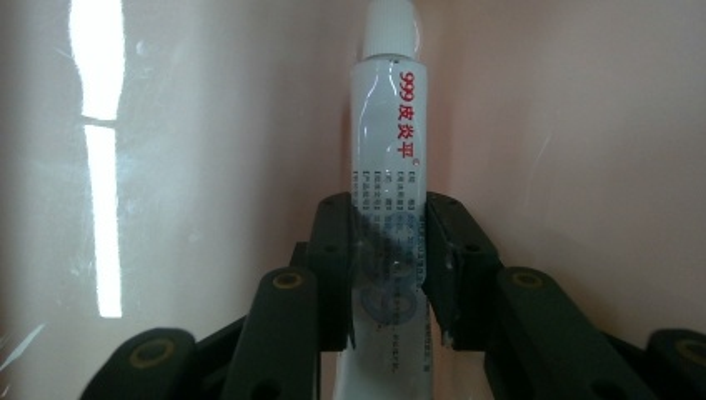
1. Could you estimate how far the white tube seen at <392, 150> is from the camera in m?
0.094
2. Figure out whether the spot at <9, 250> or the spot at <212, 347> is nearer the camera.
spot at <212, 347>
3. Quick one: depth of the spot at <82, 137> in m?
0.110
